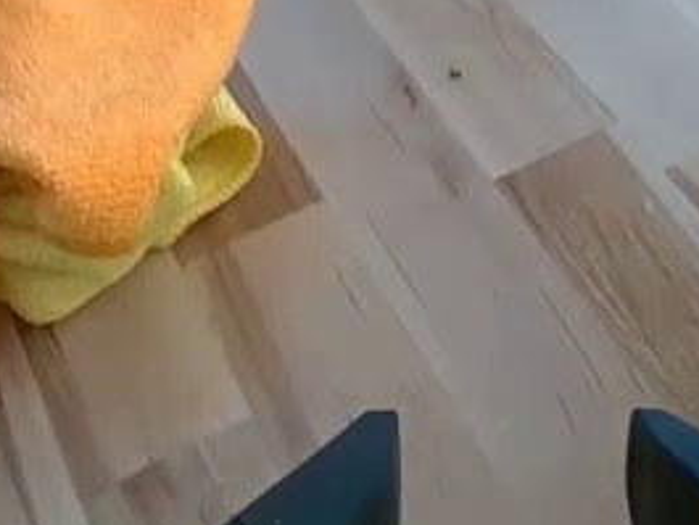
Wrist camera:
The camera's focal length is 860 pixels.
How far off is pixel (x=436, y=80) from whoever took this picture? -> 267mm.
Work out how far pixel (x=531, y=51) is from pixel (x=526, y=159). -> 44mm.
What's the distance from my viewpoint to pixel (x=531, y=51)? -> 270mm.
